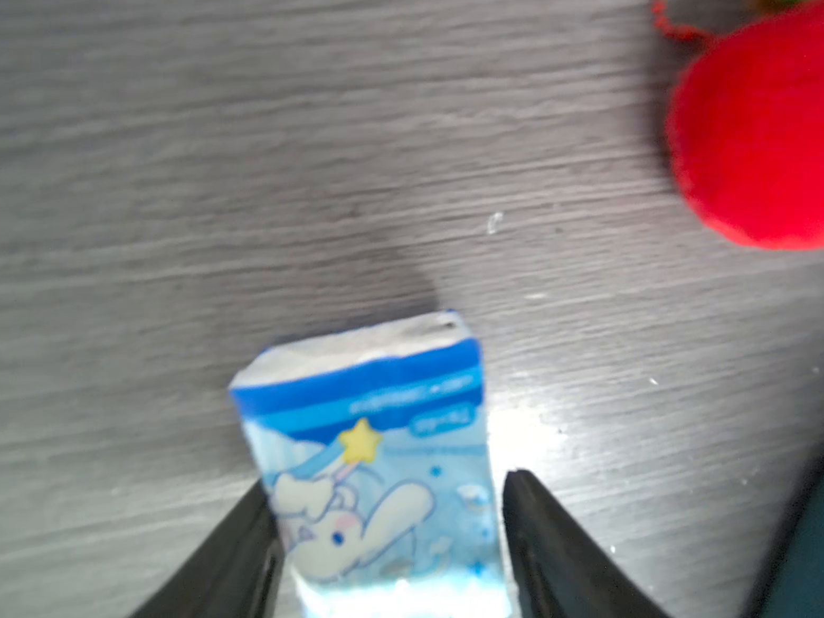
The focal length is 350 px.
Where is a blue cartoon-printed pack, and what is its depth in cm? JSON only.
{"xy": [365, 545], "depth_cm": 7.8}
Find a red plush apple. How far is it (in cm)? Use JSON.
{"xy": [776, 122], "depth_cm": 7.6}
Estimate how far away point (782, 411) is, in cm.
12.6
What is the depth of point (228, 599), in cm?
6.9
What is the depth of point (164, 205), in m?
0.082
